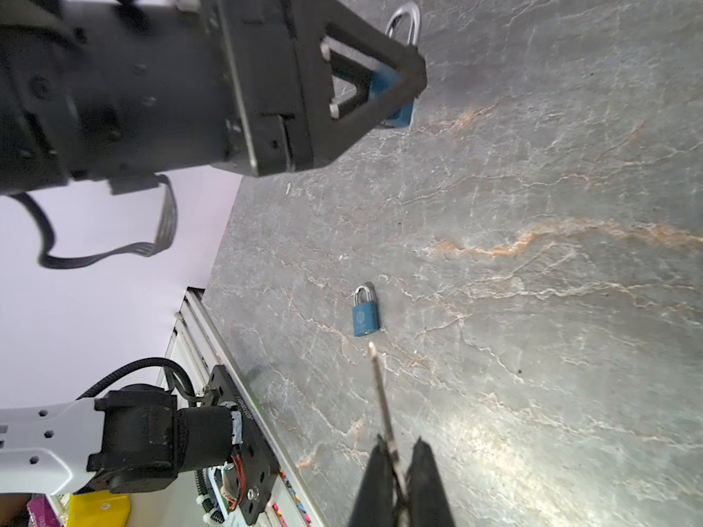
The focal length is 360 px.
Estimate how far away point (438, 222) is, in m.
0.29
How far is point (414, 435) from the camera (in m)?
0.27
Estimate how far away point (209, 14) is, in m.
0.13
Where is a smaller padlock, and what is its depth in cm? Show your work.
Position in the image: (365, 305)
Endpoints: (363, 284), (367, 333)
Size in the image = √((367 − 363)² + (333 − 284)²) = 49 px
True size ≈ 4.7 cm
Distance from the camera = focal length × true size / size in the image = 360 × 4.7 / 49 = 34.5 cm
